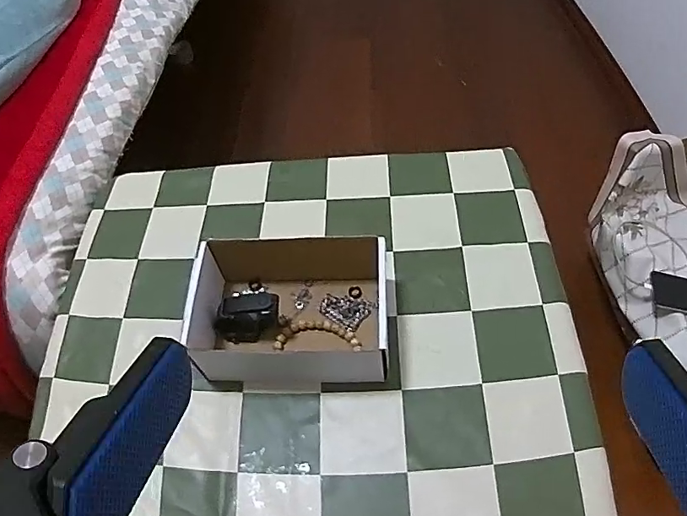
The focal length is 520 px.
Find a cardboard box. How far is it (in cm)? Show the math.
Location: (336, 266)
Edges: (283, 239), (286, 386)
Apparent size = √((286 − 283)² + (386 − 239)²) = 147 px
Actual size ≈ 14.0 cm
Distance = focal length × actual size / apparent size = 520 × 14.0 / 147 = 49.5 cm
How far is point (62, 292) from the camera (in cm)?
51.9
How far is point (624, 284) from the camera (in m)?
0.832
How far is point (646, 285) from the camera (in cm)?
79.7
